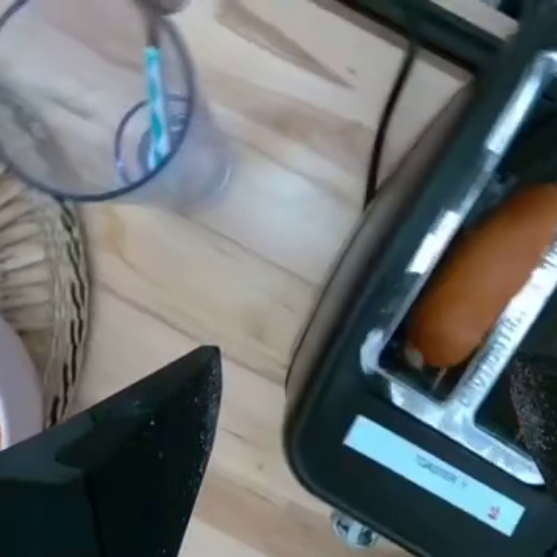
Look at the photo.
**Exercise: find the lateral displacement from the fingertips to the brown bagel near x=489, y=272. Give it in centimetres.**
right 4.8 cm

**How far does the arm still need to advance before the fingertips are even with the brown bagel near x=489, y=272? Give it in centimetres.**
7.4 cm

